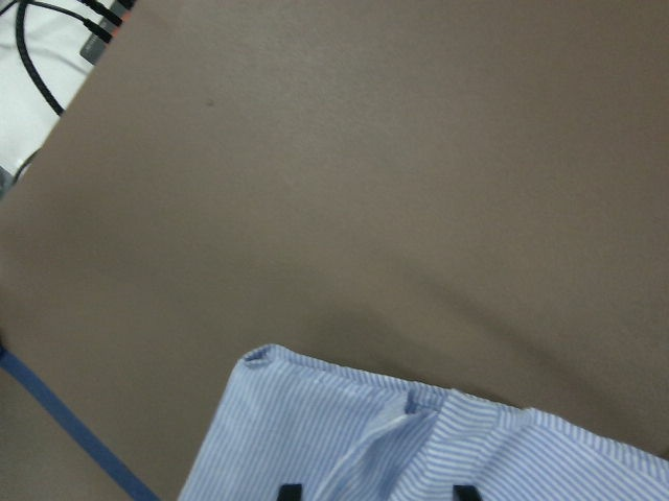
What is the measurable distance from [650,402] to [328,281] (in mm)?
143

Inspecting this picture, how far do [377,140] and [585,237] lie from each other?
4.09 inches

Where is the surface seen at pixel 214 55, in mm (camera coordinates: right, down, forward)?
(-67, -106, 266)

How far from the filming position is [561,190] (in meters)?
0.21

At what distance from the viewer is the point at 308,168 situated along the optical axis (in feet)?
0.80

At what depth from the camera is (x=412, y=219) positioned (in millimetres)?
227

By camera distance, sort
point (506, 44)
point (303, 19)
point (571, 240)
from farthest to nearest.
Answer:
1. point (303, 19)
2. point (506, 44)
3. point (571, 240)

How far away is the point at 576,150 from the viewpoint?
0.700ft

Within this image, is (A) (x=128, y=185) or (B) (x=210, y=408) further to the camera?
(A) (x=128, y=185)

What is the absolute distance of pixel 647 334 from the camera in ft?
0.65

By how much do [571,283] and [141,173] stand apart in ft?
0.73

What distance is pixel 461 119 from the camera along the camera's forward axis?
0.755 ft

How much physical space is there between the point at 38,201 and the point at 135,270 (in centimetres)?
7.8

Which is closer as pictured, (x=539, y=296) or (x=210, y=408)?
(x=539, y=296)

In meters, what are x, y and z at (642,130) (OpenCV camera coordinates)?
(0.132, -0.051, 0.208)

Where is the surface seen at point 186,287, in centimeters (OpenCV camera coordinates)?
(-7.7, 2.0, 25.0)

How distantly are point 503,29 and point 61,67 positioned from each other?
0.34 meters

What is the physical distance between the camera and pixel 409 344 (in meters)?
0.22

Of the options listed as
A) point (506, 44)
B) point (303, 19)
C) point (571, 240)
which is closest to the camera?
point (571, 240)

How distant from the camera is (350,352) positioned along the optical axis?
0.739ft

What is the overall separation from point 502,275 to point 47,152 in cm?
26.0

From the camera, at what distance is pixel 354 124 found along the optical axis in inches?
9.55

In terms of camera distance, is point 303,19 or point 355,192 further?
point 303,19
